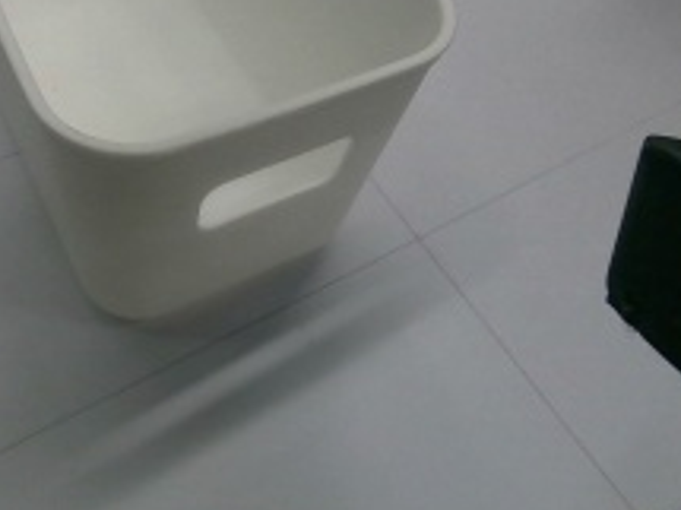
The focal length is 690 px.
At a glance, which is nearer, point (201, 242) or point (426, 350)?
point (201, 242)

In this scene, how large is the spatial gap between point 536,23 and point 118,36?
18.0 centimetres

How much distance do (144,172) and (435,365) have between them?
0.409 ft

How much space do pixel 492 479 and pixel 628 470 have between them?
0.04 metres

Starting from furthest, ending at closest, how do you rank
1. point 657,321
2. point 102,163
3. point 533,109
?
point 533,109
point 102,163
point 657,321

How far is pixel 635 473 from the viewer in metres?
0.22

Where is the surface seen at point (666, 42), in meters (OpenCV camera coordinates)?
(0.141, -0.094, 0.322)

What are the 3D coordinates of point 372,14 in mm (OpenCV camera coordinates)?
(8, -63, 181)

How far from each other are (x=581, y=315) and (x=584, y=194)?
0.167 ft

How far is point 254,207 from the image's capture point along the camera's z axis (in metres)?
0.17

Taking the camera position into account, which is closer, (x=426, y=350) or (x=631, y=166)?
(x=426, y=350)

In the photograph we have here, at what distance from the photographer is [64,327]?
19.7cm

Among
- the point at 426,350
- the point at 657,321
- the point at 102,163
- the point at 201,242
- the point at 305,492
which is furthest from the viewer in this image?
the point at 426,350

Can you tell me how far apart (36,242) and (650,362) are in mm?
200

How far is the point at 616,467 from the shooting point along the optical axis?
217mm

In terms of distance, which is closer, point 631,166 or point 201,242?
point 201,242

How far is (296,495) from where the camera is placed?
7.48 inches

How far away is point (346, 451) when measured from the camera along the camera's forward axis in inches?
7.86

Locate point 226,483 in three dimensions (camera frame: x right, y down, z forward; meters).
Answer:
(-0.032, 0.062, 0.187)

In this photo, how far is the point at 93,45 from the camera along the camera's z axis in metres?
0.25

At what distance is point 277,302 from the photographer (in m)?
0.22

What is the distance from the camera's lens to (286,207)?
179 mm

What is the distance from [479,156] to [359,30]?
9.3 centimetres
